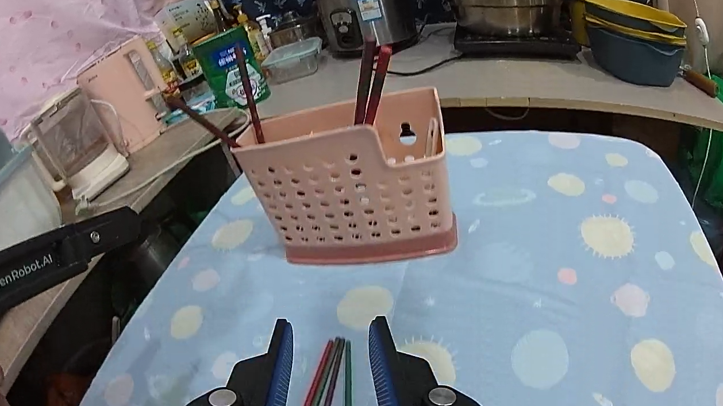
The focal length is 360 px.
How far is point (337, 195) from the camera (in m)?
0.31
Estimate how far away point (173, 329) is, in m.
0.37
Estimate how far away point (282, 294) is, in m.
0.36
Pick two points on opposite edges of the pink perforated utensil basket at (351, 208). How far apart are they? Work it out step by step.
Physical span ≈ 15.9 cm
Edges: (332, 104), (359, 262)
Span in pixels = √((359 − 332)² + (262 − 104)²) = 160 px
